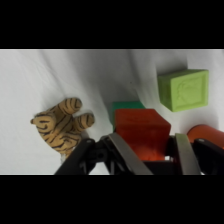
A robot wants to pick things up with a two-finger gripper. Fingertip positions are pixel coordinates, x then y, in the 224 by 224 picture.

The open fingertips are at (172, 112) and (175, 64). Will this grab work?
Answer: Yes

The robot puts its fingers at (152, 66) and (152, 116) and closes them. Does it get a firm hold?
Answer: No

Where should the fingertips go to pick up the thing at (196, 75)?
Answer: [[174, 64], [177, 112]]

